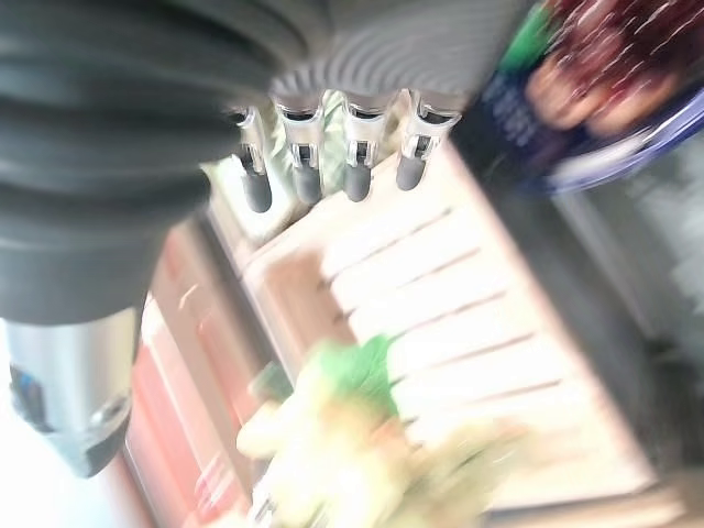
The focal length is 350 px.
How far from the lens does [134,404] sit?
30.07 inches

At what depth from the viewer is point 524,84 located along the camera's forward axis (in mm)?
479

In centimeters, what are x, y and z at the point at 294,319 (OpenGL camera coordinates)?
(-7.6, -6.3, -61.3)

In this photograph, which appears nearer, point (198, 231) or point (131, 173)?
point (131, 173)

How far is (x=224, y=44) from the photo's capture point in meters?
0.05

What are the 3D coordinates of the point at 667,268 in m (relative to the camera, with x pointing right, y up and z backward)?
(0.610, 0.029, -0.649)

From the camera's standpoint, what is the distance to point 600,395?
0.38m

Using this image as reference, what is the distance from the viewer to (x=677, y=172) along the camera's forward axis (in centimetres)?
58.1

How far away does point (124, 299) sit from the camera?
5.9cm

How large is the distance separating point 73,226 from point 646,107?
0.56 meters

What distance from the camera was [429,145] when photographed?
0.15 metres

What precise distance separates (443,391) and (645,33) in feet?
1.69

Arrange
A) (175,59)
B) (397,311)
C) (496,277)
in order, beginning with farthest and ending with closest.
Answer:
(397,311) → (496,277) → (175,59)

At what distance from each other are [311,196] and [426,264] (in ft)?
1.36

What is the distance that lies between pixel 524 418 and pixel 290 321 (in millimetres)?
392

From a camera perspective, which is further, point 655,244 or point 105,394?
point 655,244

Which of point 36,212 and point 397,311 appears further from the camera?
point 397,311

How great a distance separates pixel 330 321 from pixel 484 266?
294 millimetres

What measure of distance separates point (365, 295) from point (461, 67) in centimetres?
55.0

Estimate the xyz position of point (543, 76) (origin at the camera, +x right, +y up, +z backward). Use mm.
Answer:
(271, 273, -460)

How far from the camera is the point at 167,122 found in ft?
0.16

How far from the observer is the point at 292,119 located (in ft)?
0.43

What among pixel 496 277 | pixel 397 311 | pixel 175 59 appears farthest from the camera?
pixel 397 311
